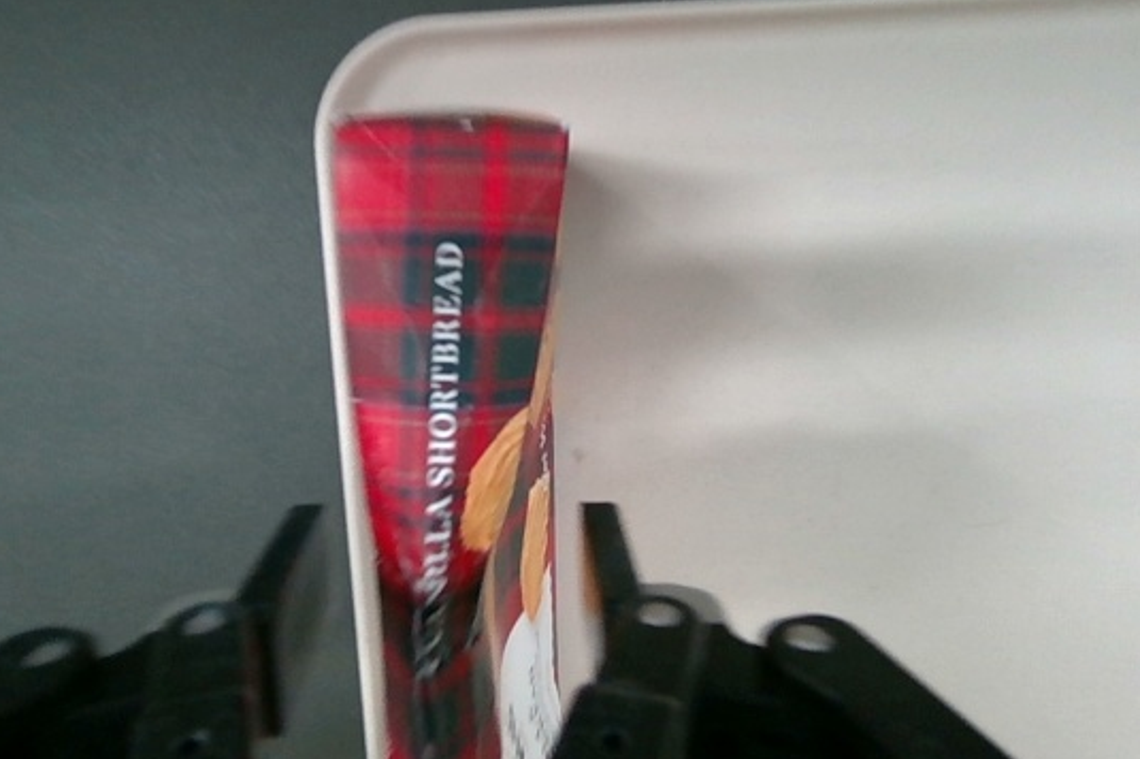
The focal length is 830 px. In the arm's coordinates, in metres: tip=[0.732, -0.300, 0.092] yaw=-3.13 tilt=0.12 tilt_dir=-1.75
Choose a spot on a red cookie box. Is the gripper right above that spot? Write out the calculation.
Red cookie box: at (452, 453)
Going straight down, the gripper lands at: (445, 536)
Gap right in the picture ≈ 0.003 m
Gap up in the picture ≈ 0.023 m
Picture right, in the arm's axes = (cos(yaw), sin(yaw)) = (cos(-3.13), sin(-3.13)) = (-1.000, -0.012)
Picture up, in the arm's axes = (-sin(yaw), cos(yaw)) = (0.012, -1.000)
Move = gap right * picture right + gap up * picture up = 0.003 * (-1.000, -0.012) + 0.023 * (0.012, -1.000) = (-0.003, -0.023) m
Target = tip + move = (0.732, -0.300) + (-0.003, -0.023) = (0.729, -0.323) m
Length of the move = sqrt((-0.003)^2 + (-0.023)^2) = 0.023 m
Lined up (within 0.02 m)? 0.023 >= 0.02, so no
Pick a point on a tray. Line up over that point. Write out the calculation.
Tray: at (840, 305)
Going straight down, the gripper lands at: (445, 536)
Gap right in the picture ≈ 0.114 m
Gap up in the picture ≈ 0.036 m
Picture right, in the arm's axes = (cos(yaw), sin(yaw)) = (cos(-3.13), sin(-3.13)) = (-1.000, -0.012)
Picture up, in the arm's axes = (-sin(yaw), cos(yaw)) = (0.012, -1.000)
Move = gap right * picture right + gap up * picture up = 0.114 * (-1.000, -0.012) + 0.036 * (0.012, -1.000) = (-0.114, -0.037) m
Target = tip + move = (0.732, -0.300) + (-0.114, -0.037) = (0.618, -0.337) m
Length of the move = sqrt((-0.114)^2 + (-0.037)^2) = 0.120 m
Lined up to begin with (within 0.02 m)? 0.120 >= 0.02, so no
